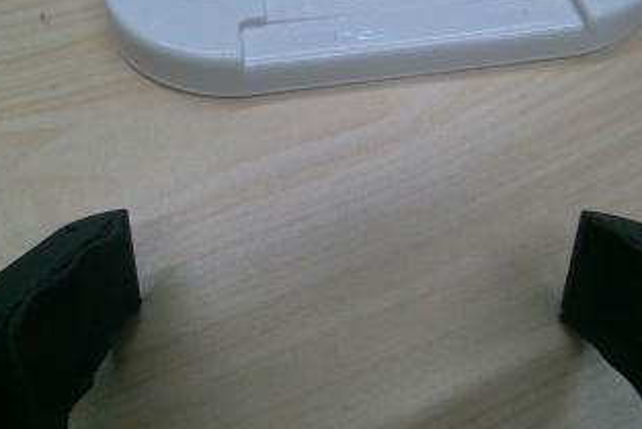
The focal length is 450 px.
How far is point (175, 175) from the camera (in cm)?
11.2
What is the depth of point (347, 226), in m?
0.105
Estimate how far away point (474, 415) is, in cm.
8.7
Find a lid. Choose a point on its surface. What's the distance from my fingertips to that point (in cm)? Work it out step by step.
Where the fingertips would meet: at (350, 230), depth ≈ 11.2 cm
Lid: at (368, 21), depth ≈ 12.0 cm
Ahead = object depth - fingertip depth = 12.0 - 11.2 = 0.8 cm
Right of the fingertips ≈ 0.6 cm
Down from the fingertips ≈ -5.6 cm
Distance = √(ahead² + right² + down²) = √(0.8² + 0.6² + (-5.6)²) = 5.7 cm
